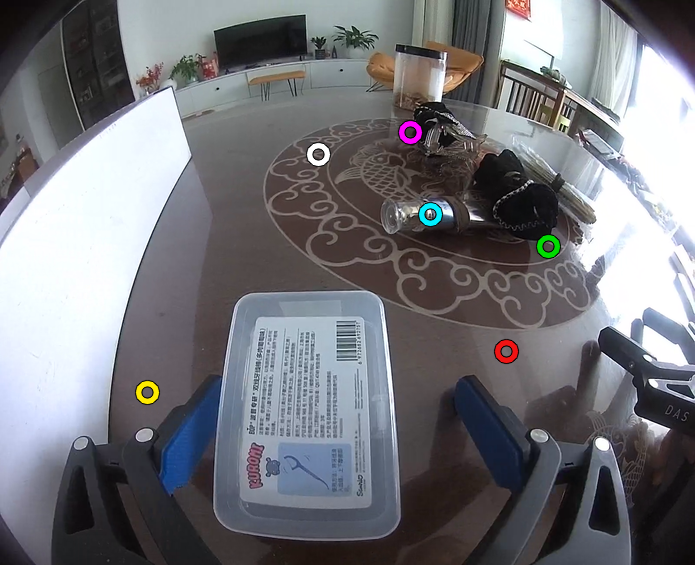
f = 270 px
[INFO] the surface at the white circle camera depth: 238 mm
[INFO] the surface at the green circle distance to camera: 172 mm
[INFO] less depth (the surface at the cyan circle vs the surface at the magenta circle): the surface at the cyan circle
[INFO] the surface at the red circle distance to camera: 124 mm
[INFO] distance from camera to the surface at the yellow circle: 109 mm
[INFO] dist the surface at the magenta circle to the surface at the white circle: 138 mm
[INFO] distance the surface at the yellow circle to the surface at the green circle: 301 mm
